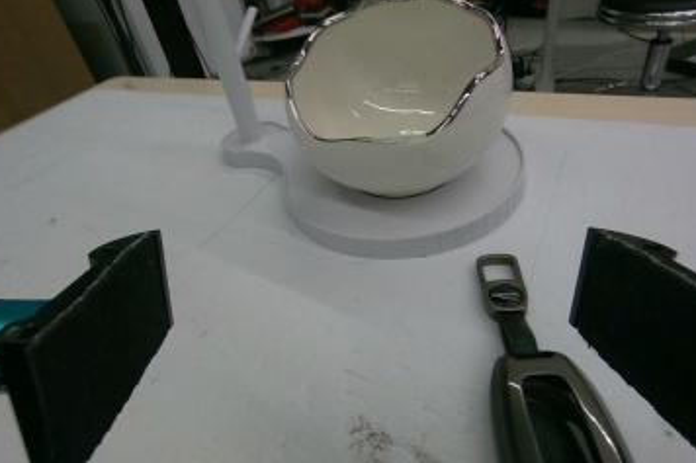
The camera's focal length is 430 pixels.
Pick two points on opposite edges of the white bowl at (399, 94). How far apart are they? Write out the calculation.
Actual size ≈ 12.7 cm
Edge pixels: (288, 95), (507, 95)
Size in the image = 507 - 288 = 219 px
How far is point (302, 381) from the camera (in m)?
0.203
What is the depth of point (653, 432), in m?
0.158
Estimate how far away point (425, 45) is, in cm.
28.1
